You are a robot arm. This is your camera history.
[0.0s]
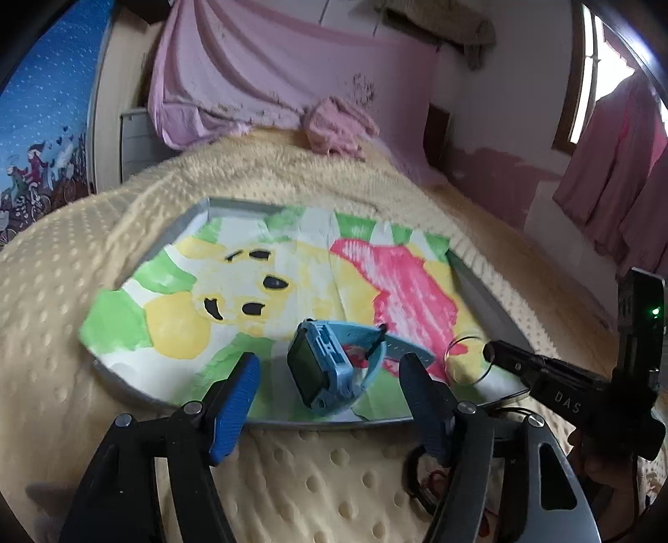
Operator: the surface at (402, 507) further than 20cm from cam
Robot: No.
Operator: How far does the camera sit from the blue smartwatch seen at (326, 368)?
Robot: The depth of the blue smartwatch seen at (326, 368) is 12.2cm.
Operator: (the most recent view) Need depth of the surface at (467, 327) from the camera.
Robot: In camera coordinates, the surface at (467, 327) has a depth of 25.6cm.
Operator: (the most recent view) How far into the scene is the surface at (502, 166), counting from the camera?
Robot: The surface at (502, 166) is at a depth of 103.0cm.
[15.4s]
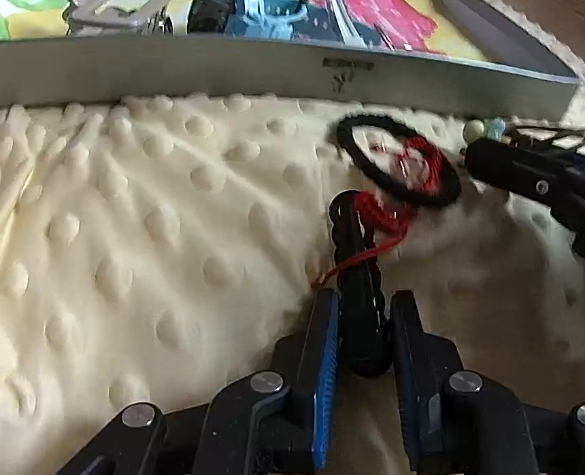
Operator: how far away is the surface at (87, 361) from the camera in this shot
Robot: The surface at (87, 361) sits 9.3cm from the camera.
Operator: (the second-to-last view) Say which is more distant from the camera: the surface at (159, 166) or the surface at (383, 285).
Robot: Ranking the surface at (159, 166) and the surface at (383, 285) by depth, the farther comes out as the surface at (159, 166).
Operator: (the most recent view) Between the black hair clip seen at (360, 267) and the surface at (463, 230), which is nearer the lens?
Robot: The nearer to the camera, of the surface at (463, 230) and the black hair clip seen at (360, 267), is the black hair clip seen at (360, 267).
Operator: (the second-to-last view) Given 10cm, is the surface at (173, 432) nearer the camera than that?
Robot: Yes.
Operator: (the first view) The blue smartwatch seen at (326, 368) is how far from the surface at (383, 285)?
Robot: Measured in 3D, the distance from the surface at (383, 285) to the blue smartwatch seen at (326, 368) is 17.0cm.
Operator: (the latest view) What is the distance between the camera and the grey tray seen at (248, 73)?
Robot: Relative to the camera, the grey tray seen at (248, 73) sits at a depth of 15.9cm.
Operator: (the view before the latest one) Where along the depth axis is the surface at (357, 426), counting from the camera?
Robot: The z-distance from the camera to the surface at (357, 426) is 11.9cm.
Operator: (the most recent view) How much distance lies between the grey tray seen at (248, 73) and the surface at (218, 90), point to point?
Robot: The straight-line distance between the grey tray seen at (248, 73) and the surface at (218, 90) is 1.4cm.
